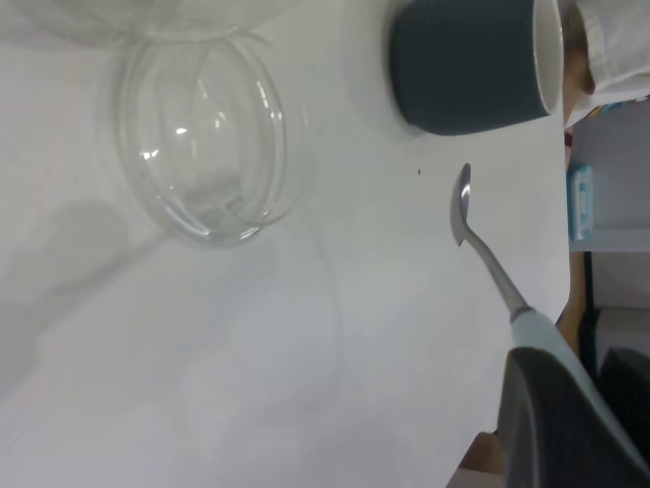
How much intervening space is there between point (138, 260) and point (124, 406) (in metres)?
0.051

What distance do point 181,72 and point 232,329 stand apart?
0.107 metres

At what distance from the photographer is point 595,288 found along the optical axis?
4453 mm

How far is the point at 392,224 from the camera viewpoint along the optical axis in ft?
1.323

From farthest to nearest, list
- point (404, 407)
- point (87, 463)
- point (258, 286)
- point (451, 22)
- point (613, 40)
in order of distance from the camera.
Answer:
point (613, 40), point (404, 407), point (451, 22), point (258, 286), point (87, 463)

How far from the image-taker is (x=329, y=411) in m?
0.334

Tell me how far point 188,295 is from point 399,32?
232 millimetres

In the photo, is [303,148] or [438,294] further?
[438,294]

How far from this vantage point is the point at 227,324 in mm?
266

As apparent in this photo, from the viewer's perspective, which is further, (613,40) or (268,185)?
(613,40)

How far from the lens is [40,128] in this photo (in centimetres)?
19.5

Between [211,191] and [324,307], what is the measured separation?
0.103 meters

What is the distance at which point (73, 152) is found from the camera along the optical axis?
0.672ft

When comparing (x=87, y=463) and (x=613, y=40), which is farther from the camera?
(x=613, y=40)

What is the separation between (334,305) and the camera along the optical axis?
0.341 meters

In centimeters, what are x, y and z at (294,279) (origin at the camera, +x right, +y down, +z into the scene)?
(-1.5, 1.8, 30.9)

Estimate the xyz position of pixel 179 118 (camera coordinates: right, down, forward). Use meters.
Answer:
(-0.056, -0.048, 0.244)

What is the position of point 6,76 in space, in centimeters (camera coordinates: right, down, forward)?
(-9.2, -4.9, 18.6)

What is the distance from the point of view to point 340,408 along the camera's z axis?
34.5cm

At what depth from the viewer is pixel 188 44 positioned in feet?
0.812

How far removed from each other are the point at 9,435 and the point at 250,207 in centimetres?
13.3

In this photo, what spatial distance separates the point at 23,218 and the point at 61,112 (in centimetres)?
3.7

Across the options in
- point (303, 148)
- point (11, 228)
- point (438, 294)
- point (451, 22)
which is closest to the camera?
point (11, 228)
